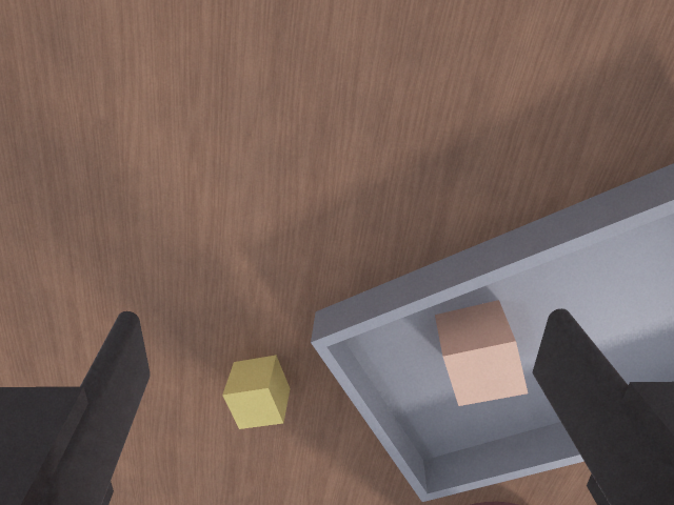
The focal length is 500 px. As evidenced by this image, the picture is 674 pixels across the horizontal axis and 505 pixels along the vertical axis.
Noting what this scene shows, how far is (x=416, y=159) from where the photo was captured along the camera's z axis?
0.256 meters

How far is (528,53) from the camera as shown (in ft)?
0.754

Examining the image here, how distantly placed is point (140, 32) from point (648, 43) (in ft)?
0.755

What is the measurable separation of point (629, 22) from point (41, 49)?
0.894 ft

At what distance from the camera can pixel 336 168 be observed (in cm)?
26.0

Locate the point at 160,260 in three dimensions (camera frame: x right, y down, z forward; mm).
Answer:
(-107, 5, 293)

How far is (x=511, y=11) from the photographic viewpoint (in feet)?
0.728

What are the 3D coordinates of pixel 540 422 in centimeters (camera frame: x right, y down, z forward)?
(13.3, 11.2, 33.4)

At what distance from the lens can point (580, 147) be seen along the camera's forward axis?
0.249 meters

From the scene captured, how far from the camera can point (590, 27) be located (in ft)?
0.734

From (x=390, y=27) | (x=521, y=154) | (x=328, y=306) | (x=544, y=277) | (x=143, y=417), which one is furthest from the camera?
(x=143, y=417)

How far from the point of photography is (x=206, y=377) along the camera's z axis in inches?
13.26

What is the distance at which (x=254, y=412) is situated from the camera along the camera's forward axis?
30.8 centimetres

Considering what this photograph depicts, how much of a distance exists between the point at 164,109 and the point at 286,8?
0.260 feet

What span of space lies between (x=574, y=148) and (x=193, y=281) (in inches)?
8.68

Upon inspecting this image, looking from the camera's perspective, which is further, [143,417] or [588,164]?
[143,417]

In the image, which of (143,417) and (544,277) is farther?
(143,417)
